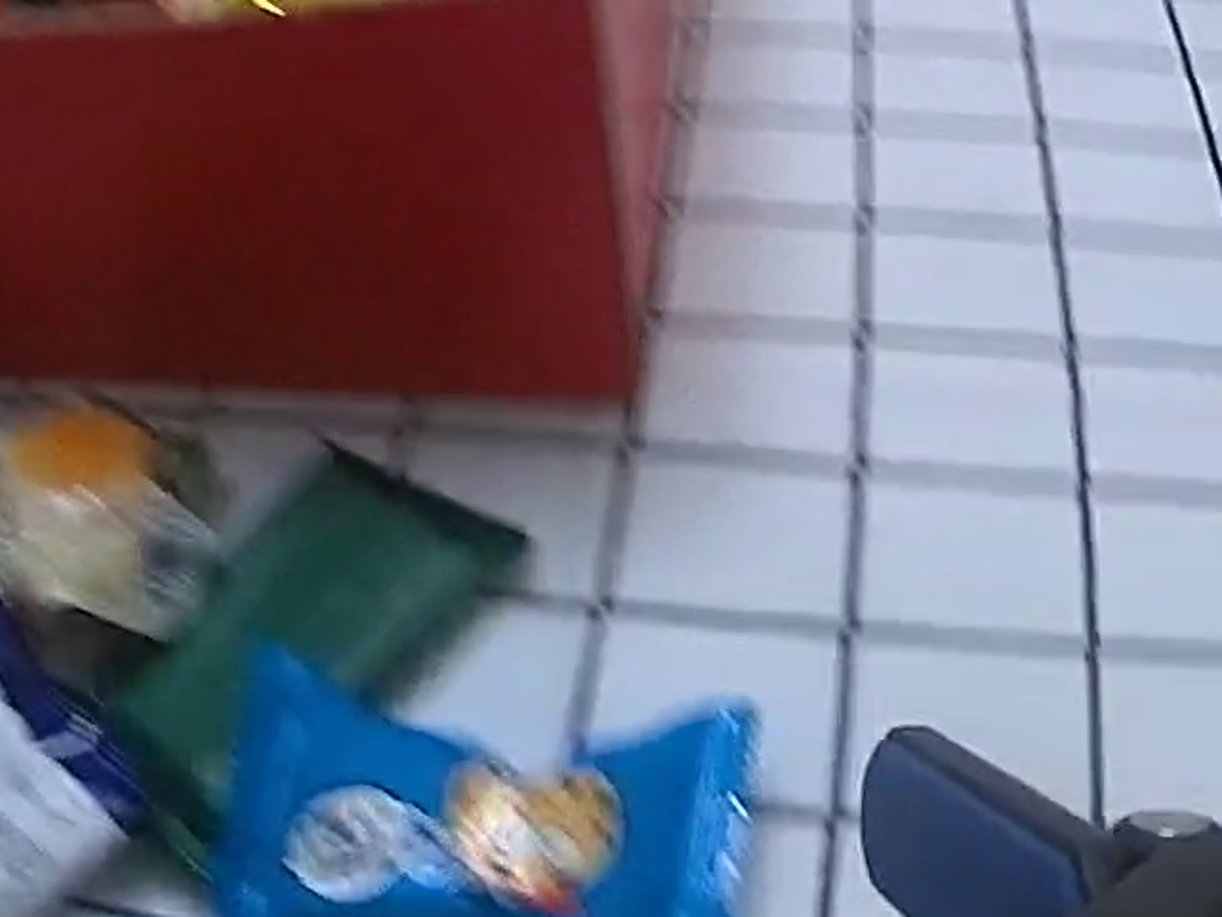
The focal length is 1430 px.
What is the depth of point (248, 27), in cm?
22.7
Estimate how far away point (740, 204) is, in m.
0.334
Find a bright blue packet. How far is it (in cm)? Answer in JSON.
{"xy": [384, 868], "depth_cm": 19.9}
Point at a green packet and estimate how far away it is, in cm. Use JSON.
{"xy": [372, 567], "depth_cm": 26.6}
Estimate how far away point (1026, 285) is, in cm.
30.2
